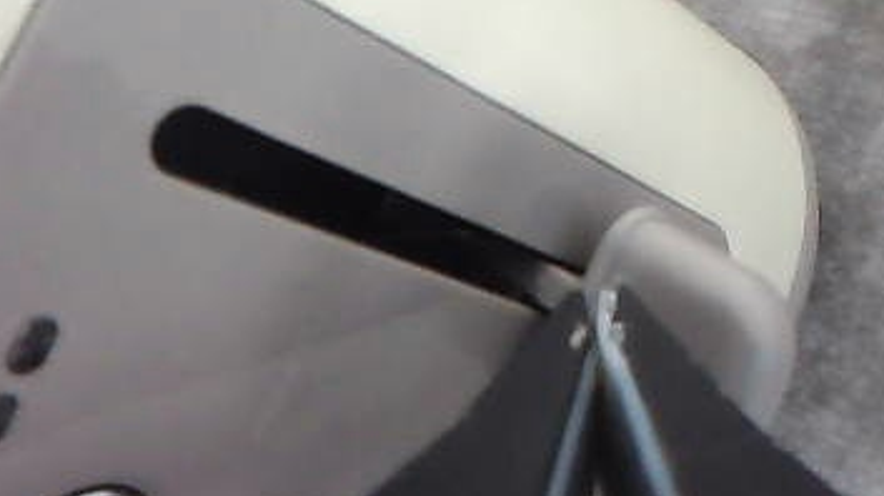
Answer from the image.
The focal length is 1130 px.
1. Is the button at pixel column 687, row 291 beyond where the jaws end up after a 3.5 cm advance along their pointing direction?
No.
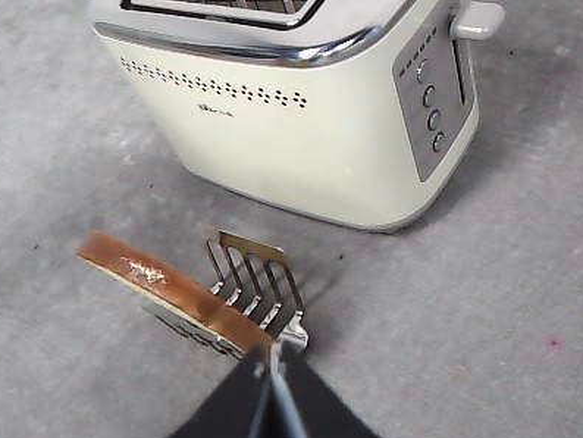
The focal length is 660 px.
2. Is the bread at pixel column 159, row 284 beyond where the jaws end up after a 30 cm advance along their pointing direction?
No.
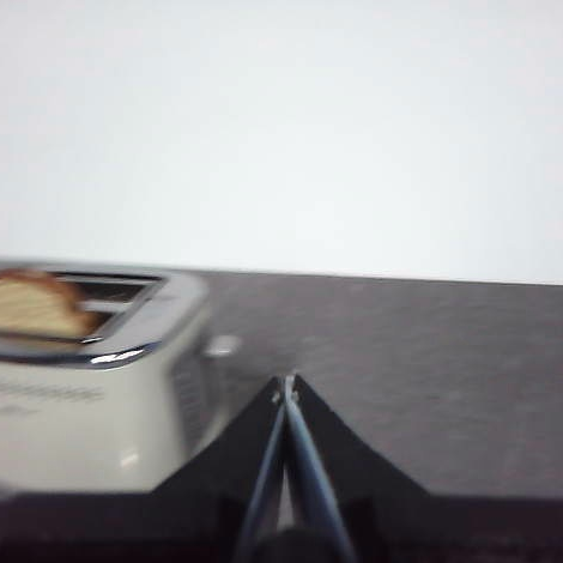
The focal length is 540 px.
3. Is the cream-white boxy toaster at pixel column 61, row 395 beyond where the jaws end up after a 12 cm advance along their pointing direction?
Yes.
